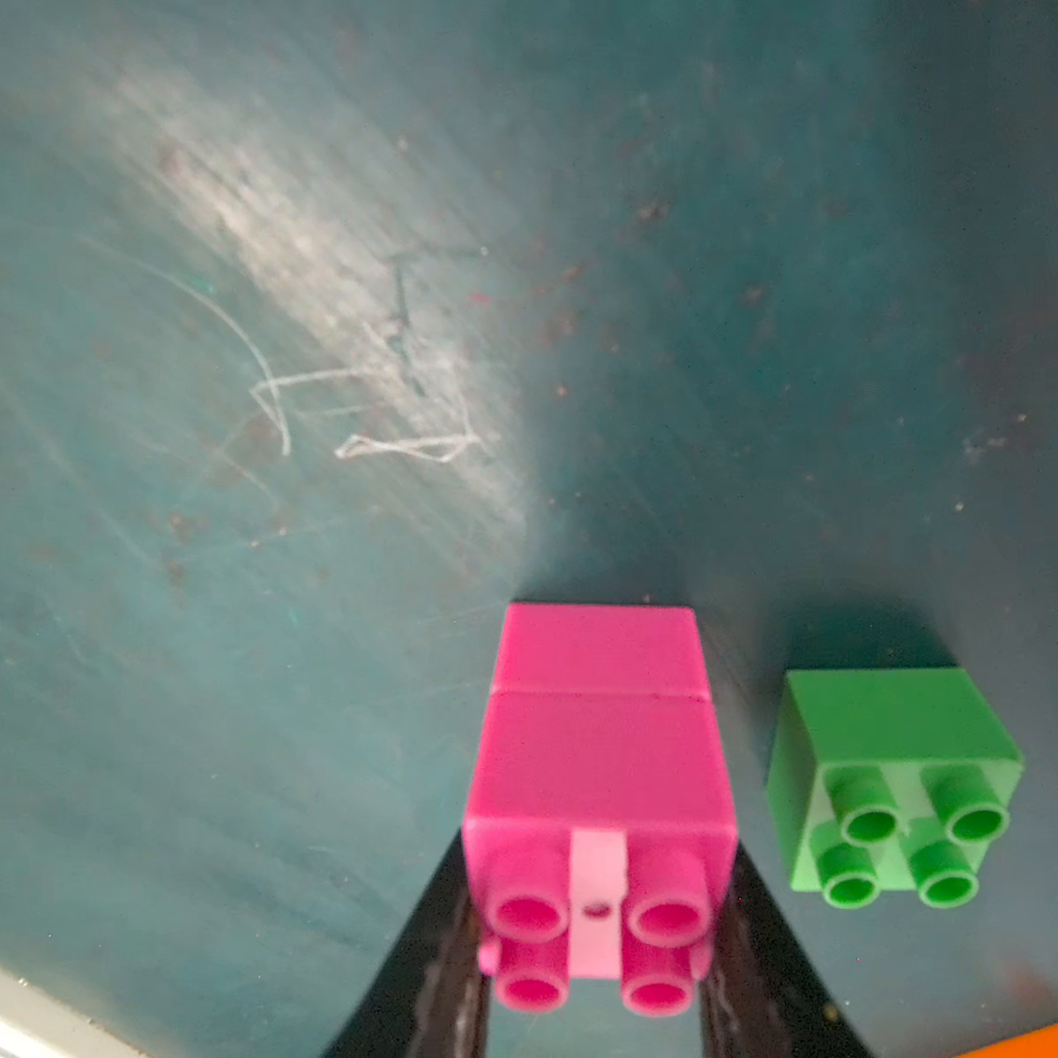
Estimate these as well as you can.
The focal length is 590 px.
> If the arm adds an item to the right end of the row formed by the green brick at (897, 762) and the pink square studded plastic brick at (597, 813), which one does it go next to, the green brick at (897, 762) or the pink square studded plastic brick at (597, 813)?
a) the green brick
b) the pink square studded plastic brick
a)
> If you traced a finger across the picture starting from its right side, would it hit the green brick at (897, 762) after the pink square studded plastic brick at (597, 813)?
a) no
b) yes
a)
